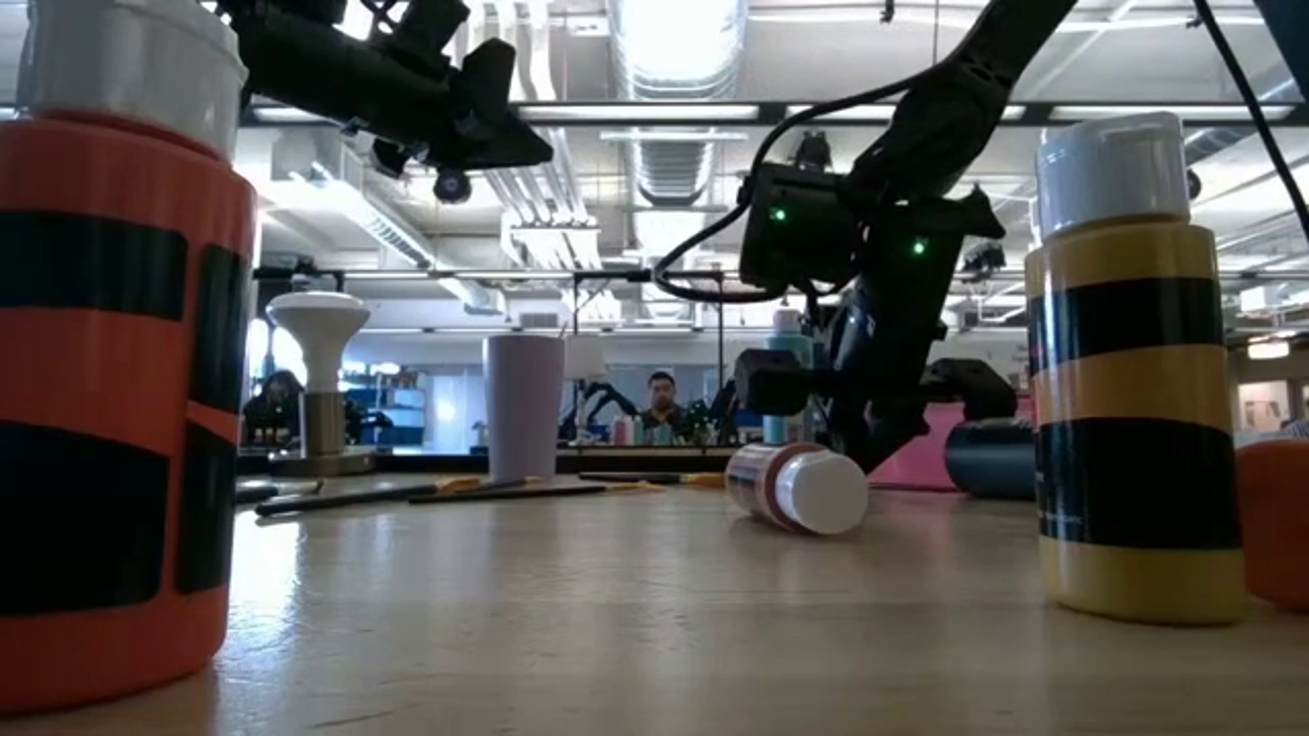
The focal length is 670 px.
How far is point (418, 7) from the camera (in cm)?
44.3
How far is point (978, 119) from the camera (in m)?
0.388
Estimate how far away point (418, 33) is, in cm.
44.3
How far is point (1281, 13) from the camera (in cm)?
40.3
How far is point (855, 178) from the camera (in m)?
0.397
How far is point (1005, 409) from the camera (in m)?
0.438
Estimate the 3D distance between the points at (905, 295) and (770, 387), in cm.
9.8
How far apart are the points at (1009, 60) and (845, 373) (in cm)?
21.1
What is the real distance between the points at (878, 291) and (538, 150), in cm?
27.7
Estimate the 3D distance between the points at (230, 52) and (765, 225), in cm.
32.8
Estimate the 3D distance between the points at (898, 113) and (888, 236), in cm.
7.4
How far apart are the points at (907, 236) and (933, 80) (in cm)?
9.6
